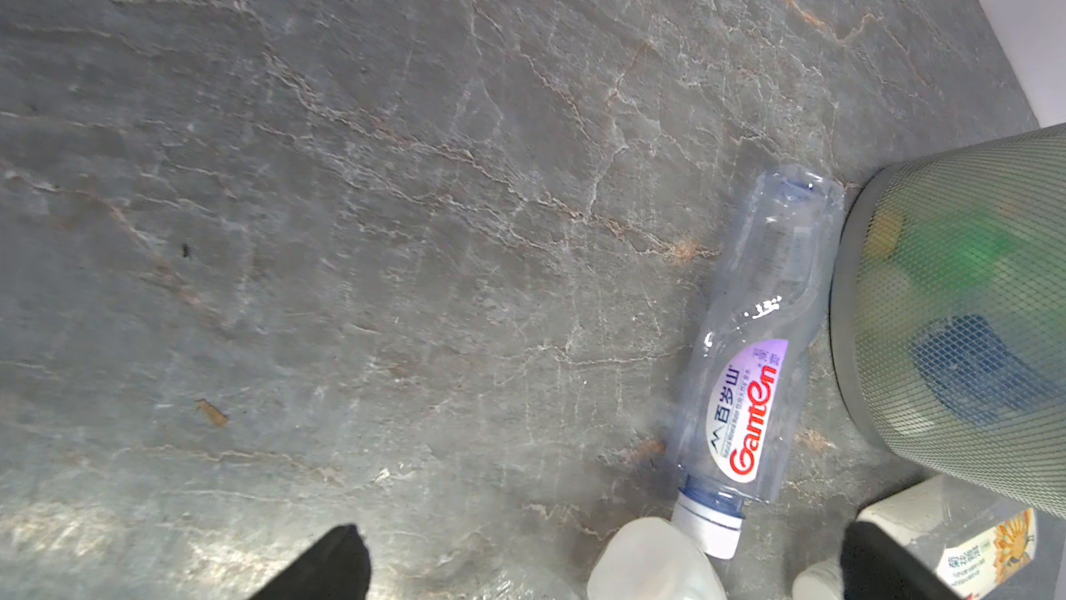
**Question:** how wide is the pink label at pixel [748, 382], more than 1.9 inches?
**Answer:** nope

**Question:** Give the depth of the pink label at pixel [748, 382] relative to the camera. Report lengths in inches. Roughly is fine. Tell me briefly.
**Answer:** Maybe 9 inches.

